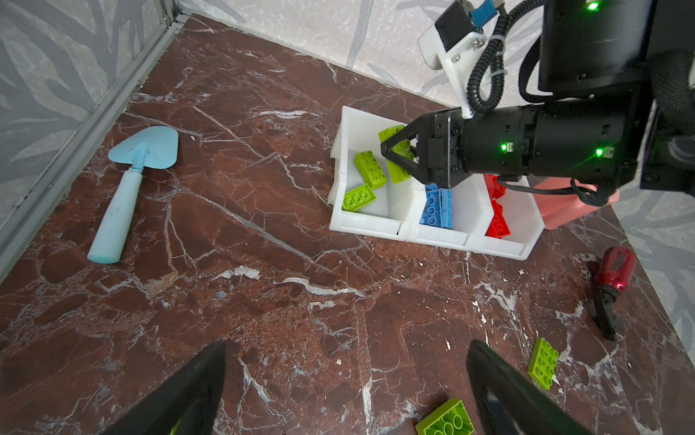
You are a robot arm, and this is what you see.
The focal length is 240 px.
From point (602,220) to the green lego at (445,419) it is 66.8 centimeters.
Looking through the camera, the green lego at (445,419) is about 29.9 centimeters away.
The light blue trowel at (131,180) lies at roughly 29.1 centimeters from the camera.
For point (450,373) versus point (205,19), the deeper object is point (205,19).
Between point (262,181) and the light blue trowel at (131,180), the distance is 15.5 centimeters.
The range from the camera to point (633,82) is 14.8 centimeters.
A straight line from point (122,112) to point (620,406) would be 89.3 centimeters long.
